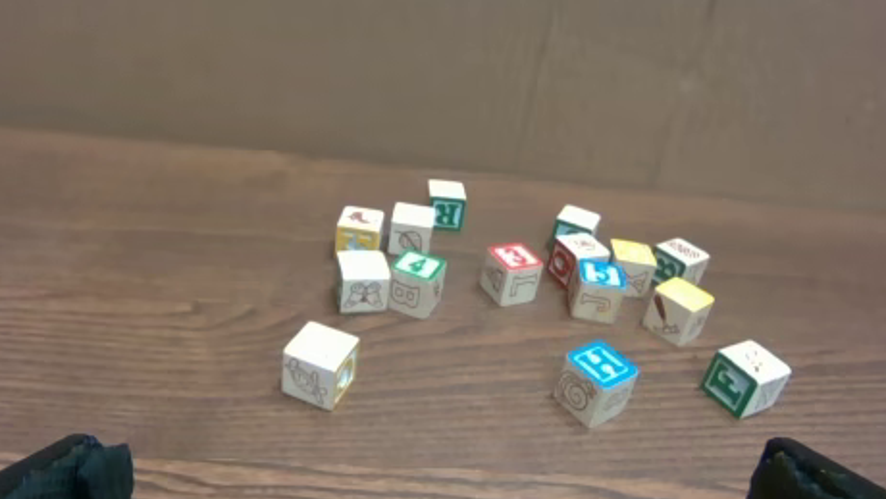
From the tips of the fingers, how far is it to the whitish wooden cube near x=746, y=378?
323mm
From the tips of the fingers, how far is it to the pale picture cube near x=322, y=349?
234mm
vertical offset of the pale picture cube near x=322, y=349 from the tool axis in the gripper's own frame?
115mm down
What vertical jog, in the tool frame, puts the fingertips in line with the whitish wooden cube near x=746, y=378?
149mm down
